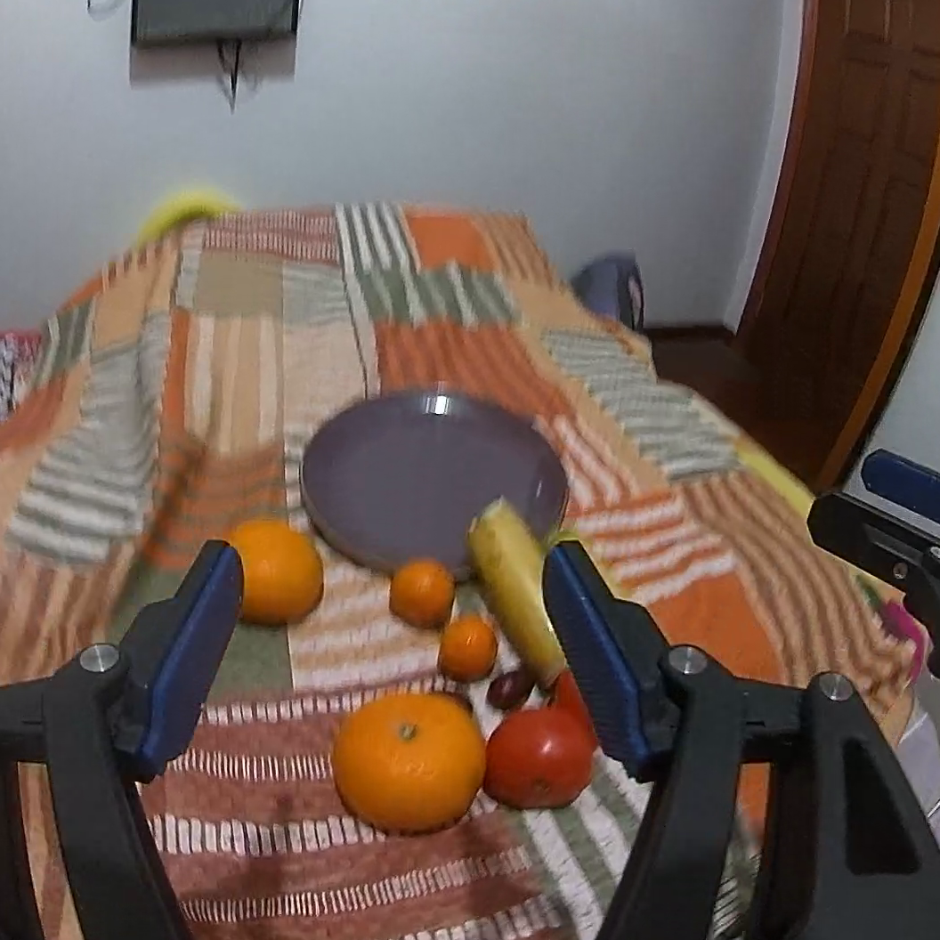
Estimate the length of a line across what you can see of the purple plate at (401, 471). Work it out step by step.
Physical size ≈ 19.1 cm
Opposite edges: (302, 469), (566, 494)
Size in the image = √((566 - 302)² + (494 - 469)²) = 265 px
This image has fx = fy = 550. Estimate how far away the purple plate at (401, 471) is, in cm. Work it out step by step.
Depth = focal length × physical size / size in the image = 550 × 19.1 / 265 = 39.6 cm
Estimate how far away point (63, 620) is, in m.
0.260
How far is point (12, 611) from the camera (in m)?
0.265
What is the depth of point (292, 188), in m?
1.334
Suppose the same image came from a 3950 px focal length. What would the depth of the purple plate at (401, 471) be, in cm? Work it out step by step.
Depth = focal length × physical size / size in the image = 3950 × 19.1 / 265 = 284.7 cm
